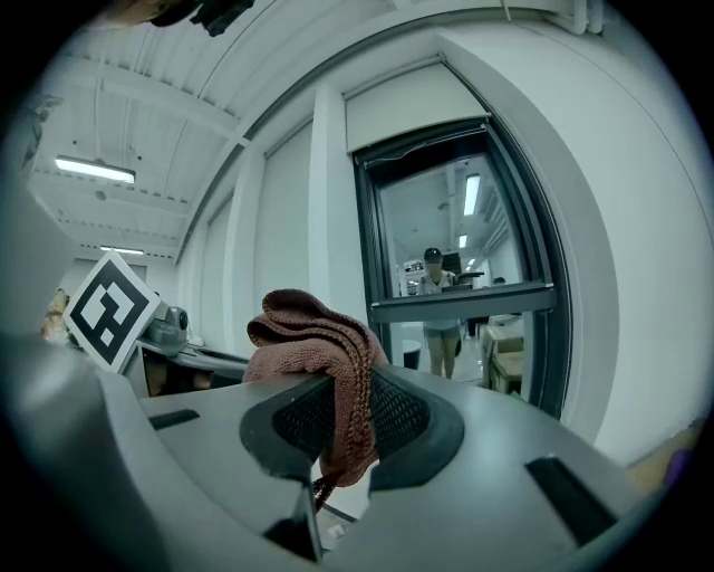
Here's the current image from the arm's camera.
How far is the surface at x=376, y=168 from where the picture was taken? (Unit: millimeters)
823 millimeters
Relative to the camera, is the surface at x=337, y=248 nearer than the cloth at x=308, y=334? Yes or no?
no
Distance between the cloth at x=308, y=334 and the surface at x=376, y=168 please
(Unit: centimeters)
99.5 centimeters
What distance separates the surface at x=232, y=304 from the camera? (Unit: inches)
39.5 inches
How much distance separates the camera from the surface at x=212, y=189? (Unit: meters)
1.678 meters
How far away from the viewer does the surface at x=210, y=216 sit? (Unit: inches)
81.9 inches
